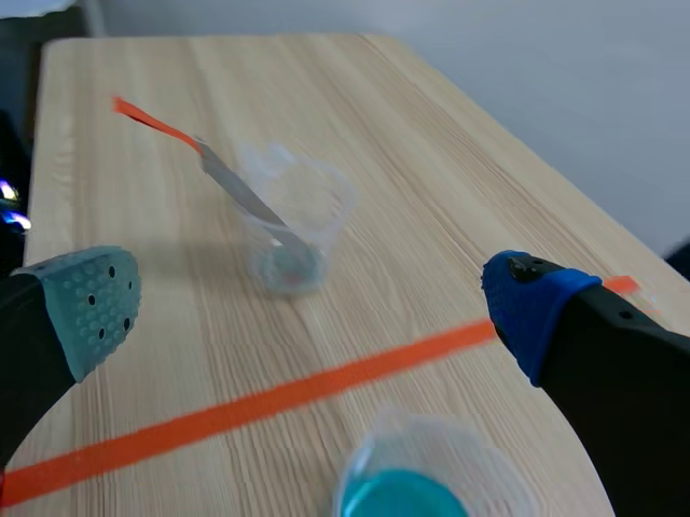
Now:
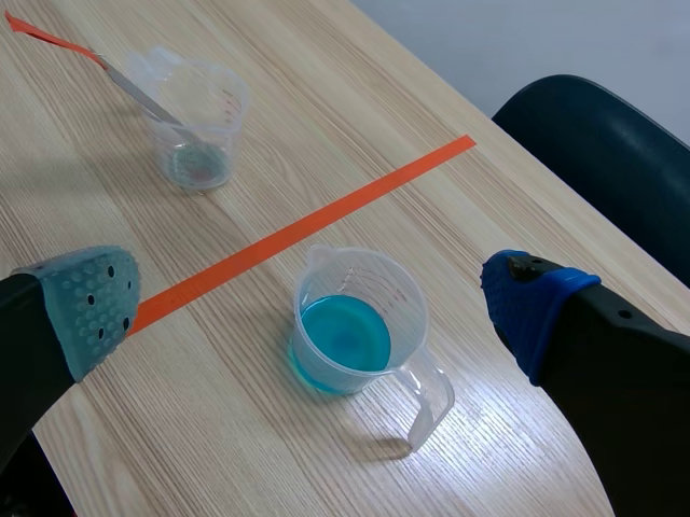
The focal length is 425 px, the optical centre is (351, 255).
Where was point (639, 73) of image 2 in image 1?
out of view
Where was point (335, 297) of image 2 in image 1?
[407, 476]
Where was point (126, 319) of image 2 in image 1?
on the gripper
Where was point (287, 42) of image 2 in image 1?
[419, 153]
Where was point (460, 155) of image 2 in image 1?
hidden
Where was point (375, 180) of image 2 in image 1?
hidden
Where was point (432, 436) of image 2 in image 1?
out of view
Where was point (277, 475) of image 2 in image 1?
out of view
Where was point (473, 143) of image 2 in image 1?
[637, 288]
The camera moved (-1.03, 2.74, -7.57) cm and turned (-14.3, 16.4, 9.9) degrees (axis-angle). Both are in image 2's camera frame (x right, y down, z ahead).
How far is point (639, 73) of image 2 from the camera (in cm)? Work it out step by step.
In image 1: out of view, so can't triangulate
Depth ≈ 115.9 cm
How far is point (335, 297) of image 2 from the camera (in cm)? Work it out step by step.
In image 1: (407, 476)
Lens distortion: small
Corrected for the turn = (407, 476) rotated by (14.3, -16.4, -9.9) degrees = (310, 352)
Shift in y = 352 - 297 = 55 px
Pixels from centre = 352 - 255 = 97 px
Depth = (focal length · move down - pixels from centre · move ahead) / shift = (425 · 2.74 - 97 · (-7.57)) / 55 = (1164.5 - (-734.29)) / 55 = 1898.79 / 55 = 34.5 cm
